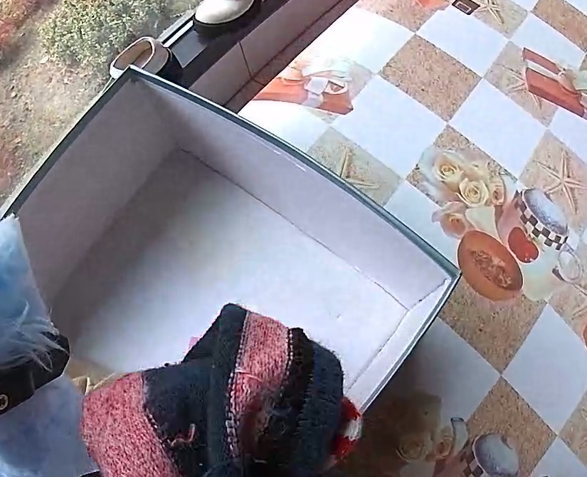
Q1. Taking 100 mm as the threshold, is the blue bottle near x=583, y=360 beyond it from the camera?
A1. Blue bottle not found.

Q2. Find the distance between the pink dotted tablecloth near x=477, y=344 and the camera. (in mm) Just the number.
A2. Not in view.

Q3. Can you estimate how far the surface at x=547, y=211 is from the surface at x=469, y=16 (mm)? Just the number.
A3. 189

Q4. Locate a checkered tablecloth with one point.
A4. x=568, y=137

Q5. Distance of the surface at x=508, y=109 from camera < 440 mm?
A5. Yep.

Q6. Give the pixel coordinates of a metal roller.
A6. Not visible.

